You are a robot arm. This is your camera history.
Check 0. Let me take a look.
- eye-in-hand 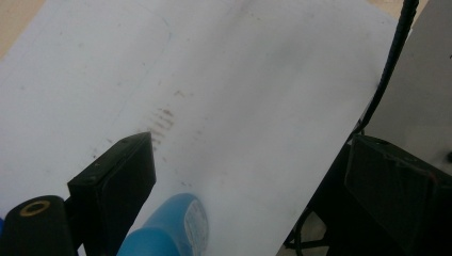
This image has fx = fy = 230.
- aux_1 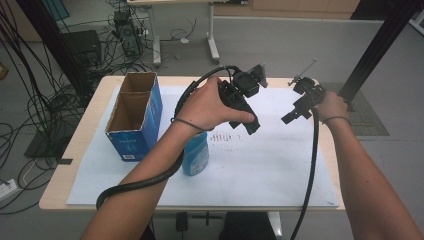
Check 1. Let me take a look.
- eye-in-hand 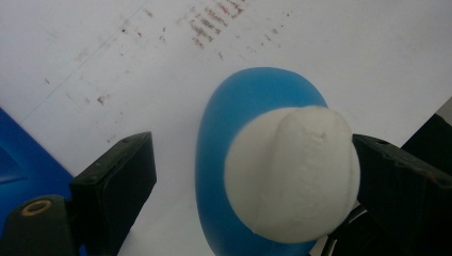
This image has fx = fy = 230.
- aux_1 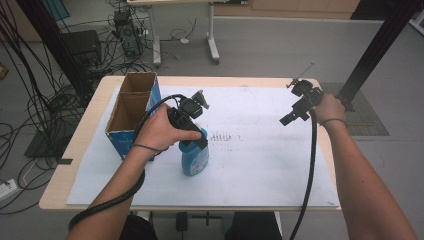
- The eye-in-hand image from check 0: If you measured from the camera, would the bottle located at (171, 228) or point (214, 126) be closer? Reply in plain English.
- Of the bottle located at (171, 228) and point (214, 126), the lower depth value goes to the bottle located at (171, 228).
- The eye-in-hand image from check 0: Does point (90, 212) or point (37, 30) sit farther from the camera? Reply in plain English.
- From the camera's viewpoint, the farther of point (90, 212) and point (37, 30) is point (37, 30).
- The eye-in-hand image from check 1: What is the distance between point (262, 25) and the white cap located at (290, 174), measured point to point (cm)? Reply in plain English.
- A string stretched from point (262, 25) to the white cap located at (290, 174) would measure 23.1 cm.
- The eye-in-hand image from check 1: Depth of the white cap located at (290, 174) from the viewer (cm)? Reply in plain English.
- Measured from the camera, the white cap located at (290, 174) is 4.7 cm away.
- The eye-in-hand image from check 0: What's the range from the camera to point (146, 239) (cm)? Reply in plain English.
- By my estimate, point (146, 239) is 16.9 cm from the camera.
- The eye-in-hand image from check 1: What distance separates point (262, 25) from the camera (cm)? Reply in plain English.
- The estimated depth of point (262, 25) from the camera is 24.3 cm.
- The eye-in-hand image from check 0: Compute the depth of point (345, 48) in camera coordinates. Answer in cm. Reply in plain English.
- The picture puts point (345, 48) at a depth of 34.5 cm.
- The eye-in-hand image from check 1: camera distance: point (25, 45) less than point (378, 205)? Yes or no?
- No
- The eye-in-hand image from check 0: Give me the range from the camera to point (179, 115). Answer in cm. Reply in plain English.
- By my estimate, point (179, 115) is 34.0 cm from the camera.
